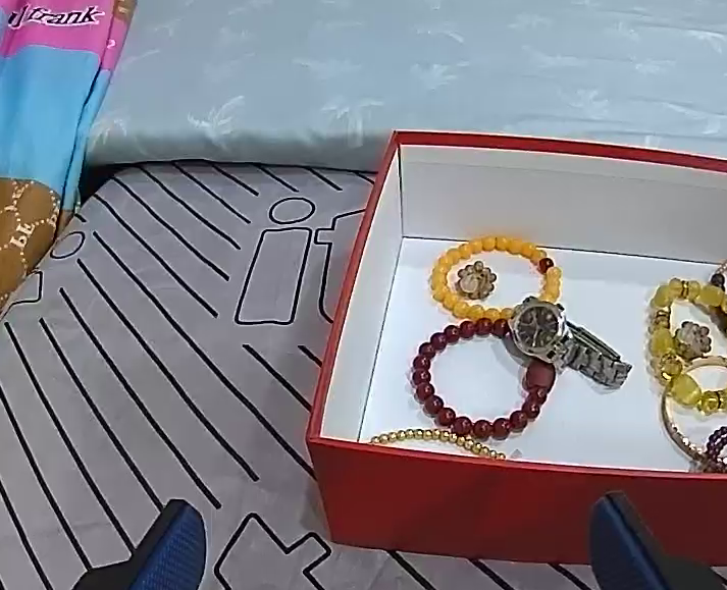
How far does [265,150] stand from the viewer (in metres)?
0.381

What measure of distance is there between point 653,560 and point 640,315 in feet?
0.721

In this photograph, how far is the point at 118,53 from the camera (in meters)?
0.497

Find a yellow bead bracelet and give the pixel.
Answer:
[444, 284]

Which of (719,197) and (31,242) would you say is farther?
(31,242)

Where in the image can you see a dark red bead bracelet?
(428, 386)

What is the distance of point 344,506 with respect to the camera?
7.46 inches

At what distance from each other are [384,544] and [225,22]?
493mm

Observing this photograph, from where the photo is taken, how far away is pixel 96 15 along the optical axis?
483mm

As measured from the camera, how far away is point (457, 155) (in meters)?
0.300

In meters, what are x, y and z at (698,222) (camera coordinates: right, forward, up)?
(0.174, 0.293, 0.040)

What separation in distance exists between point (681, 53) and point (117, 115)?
454 mm

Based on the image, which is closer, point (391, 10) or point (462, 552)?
point (462, 552)

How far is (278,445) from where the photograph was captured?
0.802 feet

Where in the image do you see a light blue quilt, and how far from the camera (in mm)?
(546,30), 488 mm

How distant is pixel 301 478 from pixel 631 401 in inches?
5.55

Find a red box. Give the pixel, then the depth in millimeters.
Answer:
[528, 512], 172 millimeters

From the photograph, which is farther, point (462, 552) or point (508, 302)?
point (508, 302)

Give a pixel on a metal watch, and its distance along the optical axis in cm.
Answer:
[561, 335], 25.4 cm

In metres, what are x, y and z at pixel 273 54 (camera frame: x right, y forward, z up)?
(-0.070, 0.459, 0.187)

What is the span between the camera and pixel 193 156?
1.294 ft

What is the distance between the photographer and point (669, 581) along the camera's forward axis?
0.079 m

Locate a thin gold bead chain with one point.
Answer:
[438, 437]
